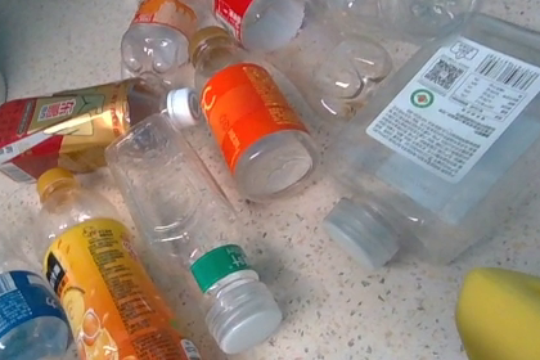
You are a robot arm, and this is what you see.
**Question:** To slip past the white label seen at (454, 135) without contact, should the gripper travel along the left or right part of the frame?
**Answer:** left

**Question:** Tallying items from right to left across the image, does the orange-labelled bottle seen at (255, 122) get tallied before the white label seen at (454, 135)?
**Answer:** no

**Question:** After turning the printed photo 360 degrees, which side of the orange-labelled bottle seen at (255, 122) is the yellow-labelled bottle seen at (113, 322) on, right or left?
**Answer:** left

**Question:** A point further along the ray from the yellow-labelled bottle seen at (113, 322) past the blue-labelled bottle seen at (4, 315) lies on which side of the blue-labelled bottle seen at (4, 315), left or right?
**Answer:** left

